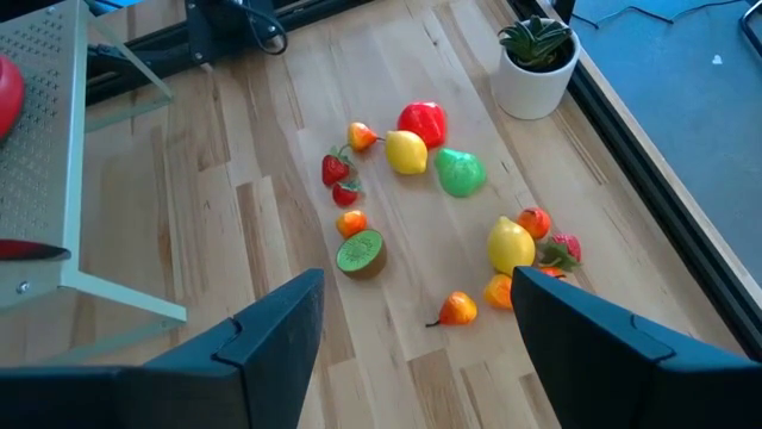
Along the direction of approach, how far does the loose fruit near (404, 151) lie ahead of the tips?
Around 12.1 inches to go.
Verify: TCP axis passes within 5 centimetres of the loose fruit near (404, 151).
Yes
